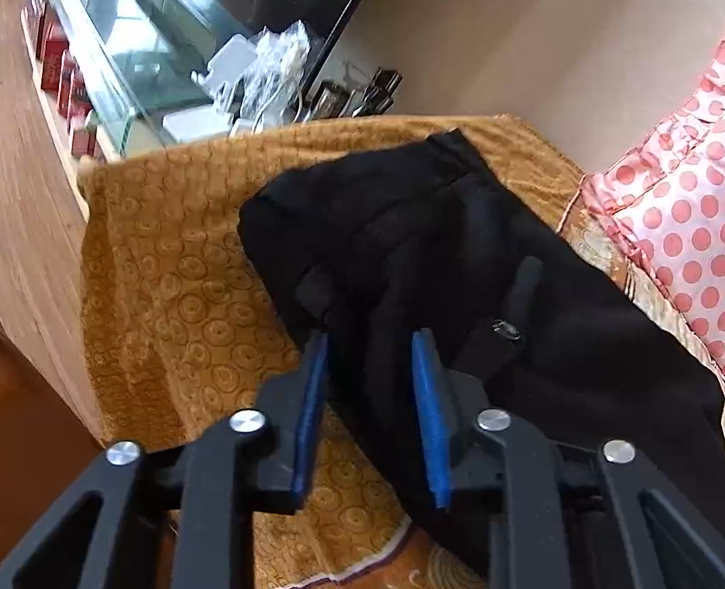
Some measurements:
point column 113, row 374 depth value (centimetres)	21.0
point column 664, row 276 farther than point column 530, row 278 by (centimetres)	21.7
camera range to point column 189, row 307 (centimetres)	13.7
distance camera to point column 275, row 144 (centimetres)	20.4
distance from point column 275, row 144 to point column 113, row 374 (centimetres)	16.2
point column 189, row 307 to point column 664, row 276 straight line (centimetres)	52.2
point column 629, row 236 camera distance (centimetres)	44.6
